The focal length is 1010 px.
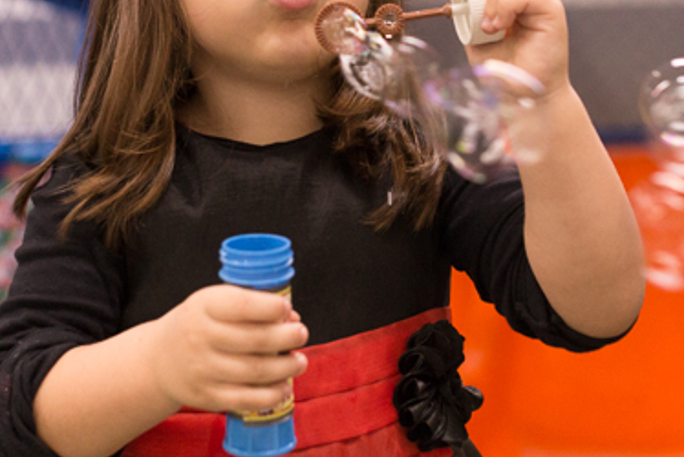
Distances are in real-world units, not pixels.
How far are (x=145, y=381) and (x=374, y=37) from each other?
330 mm

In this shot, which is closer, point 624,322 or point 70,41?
point 624,322

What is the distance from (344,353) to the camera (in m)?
0.88

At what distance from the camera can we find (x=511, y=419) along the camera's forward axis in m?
2.74

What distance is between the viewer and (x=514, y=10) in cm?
75

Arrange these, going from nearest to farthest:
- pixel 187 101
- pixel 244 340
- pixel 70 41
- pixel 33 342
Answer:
pixel 244 340, pixel 33 342, pixel 187 101, pixel 70 41

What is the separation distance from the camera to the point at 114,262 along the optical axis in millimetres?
875

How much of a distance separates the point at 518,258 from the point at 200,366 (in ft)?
1.11

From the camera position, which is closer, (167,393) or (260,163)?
(167,393)

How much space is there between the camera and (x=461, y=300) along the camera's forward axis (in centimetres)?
257

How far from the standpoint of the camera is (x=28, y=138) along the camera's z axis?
3.59 m

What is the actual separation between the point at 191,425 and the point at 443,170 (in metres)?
0.32

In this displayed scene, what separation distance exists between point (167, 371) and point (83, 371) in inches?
3.3

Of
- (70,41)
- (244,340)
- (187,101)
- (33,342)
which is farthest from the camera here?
(70,41)

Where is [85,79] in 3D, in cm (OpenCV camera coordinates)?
(-26, -15, 100)

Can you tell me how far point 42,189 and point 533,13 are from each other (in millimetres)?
449

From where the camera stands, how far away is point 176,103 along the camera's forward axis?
0.94 m

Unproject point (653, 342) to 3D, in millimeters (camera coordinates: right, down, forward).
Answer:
(866, 311, 2857)

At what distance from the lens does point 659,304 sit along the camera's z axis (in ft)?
9.50

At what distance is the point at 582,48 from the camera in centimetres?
383

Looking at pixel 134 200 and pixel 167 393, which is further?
pixel 134 200

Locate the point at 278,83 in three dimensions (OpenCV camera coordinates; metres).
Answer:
(-0.06, -0.13, 0.91)

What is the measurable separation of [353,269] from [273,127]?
0.15 m
